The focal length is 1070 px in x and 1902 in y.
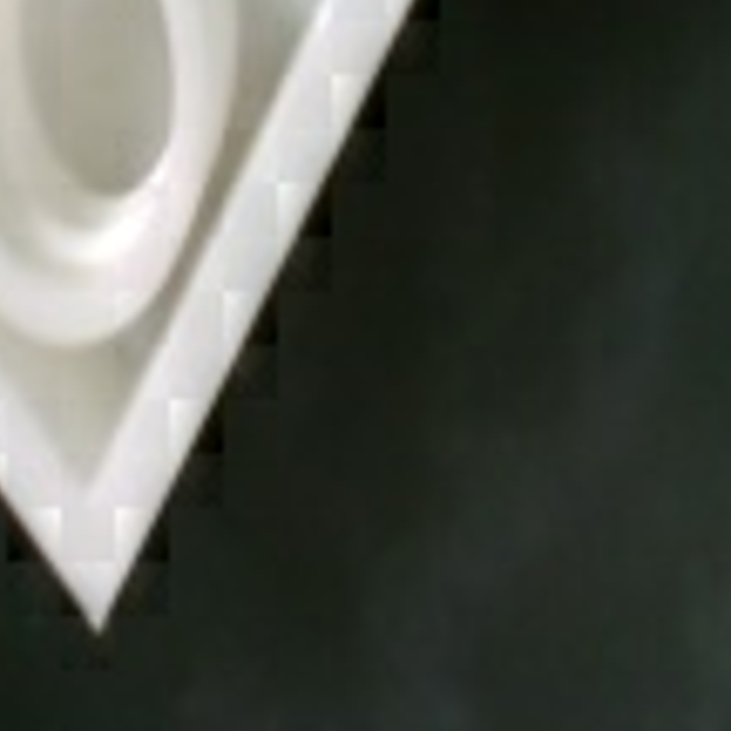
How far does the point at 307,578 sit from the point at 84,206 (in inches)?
1.73

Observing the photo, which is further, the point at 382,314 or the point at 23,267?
the point at 382,314

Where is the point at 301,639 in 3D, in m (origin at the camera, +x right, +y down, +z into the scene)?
(-0.009, 0.022, 0.152)

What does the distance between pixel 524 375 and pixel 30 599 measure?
0.235ft

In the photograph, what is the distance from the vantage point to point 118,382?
13.1cm

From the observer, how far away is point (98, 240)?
12.1cm

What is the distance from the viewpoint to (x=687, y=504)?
0.147m

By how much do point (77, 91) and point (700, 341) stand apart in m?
0.083

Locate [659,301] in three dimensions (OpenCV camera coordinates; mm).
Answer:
(38, -5, 142)

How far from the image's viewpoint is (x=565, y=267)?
0.142 m

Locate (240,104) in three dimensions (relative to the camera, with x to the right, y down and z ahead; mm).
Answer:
(-16, -19, 137)

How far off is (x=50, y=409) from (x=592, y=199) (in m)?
0.070

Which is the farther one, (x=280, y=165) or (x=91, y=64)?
(x=91, y=64)

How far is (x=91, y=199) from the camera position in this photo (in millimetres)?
131

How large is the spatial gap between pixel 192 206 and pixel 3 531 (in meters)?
0.053

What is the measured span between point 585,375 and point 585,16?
0.088 ft

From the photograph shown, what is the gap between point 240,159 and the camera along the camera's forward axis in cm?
13.7

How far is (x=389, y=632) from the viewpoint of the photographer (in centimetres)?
15.1

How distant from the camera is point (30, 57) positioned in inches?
5.27

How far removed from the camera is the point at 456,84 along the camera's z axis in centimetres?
13.8

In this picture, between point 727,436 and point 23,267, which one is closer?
point 23,267
